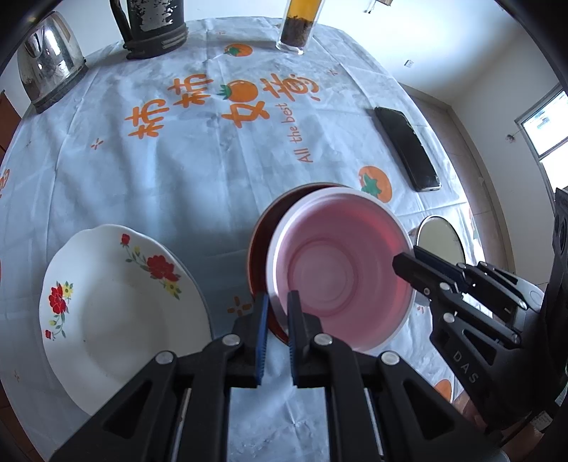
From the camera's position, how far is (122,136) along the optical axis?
19.8 cm

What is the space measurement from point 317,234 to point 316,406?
0.561 feet

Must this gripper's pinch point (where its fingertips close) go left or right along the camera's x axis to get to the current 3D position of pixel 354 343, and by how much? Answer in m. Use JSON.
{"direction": "right", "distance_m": 0.056}

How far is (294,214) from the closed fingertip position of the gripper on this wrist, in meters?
0.054

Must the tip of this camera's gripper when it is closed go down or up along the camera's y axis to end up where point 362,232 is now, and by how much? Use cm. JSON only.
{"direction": "up", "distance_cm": 4.3}

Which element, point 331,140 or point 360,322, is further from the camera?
point 331,140

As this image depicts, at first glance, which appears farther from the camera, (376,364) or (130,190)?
(130,190)

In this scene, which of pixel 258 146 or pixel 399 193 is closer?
pixel 258 146

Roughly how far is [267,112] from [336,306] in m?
0.240

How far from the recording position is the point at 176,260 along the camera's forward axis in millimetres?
141

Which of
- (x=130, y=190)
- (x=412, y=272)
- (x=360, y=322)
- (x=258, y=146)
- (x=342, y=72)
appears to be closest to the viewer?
(x=412, y=272)

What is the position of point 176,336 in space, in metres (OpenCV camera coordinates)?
(-0.080, 0.073, 0.147)

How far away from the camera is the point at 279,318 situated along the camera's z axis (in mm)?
121

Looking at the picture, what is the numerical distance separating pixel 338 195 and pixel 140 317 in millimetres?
185

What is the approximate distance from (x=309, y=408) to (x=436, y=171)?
399 millimetres

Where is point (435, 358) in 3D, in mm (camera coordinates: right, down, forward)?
(217, 159, 208)

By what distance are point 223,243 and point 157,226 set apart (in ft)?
0.226

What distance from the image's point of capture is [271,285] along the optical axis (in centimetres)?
12.2

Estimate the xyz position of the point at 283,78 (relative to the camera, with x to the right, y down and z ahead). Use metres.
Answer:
(0.009, -0.260, 0.271)

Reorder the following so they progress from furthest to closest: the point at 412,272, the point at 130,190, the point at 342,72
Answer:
the point at 342,72 > the point at 130,190 > the point at 412,272

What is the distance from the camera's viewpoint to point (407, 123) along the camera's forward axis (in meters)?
0.295

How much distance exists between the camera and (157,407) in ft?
0.139

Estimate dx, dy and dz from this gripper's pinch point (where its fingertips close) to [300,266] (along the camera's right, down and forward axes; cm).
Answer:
(1.9, -1.6, 4.8)

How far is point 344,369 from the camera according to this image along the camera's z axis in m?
0.061

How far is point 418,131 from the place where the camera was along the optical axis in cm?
31.1

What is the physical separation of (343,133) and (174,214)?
0.235 m

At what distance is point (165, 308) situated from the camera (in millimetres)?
148
